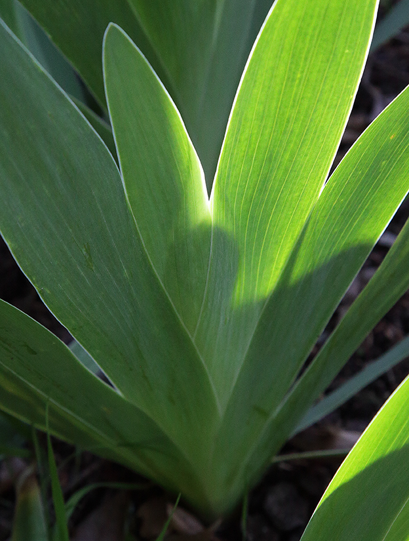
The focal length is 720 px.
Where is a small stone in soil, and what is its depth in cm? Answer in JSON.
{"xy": [286, 507], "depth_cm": 40.1}
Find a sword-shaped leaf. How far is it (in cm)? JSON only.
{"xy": [158, 175], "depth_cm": 26.3}
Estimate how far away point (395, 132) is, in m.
0.259
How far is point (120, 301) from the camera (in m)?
0.273
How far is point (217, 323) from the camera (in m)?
0.297
